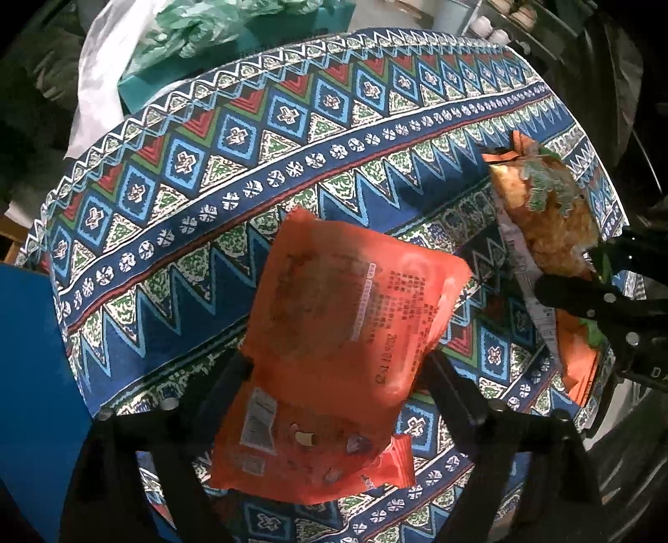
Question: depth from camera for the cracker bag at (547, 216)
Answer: 7.9 cm

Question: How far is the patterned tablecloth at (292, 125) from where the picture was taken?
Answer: 14.2 cm

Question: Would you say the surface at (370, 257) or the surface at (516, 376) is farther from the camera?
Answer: the surface at (516, 376)

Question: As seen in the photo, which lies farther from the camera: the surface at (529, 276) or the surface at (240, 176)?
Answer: the surface at (240, 176)

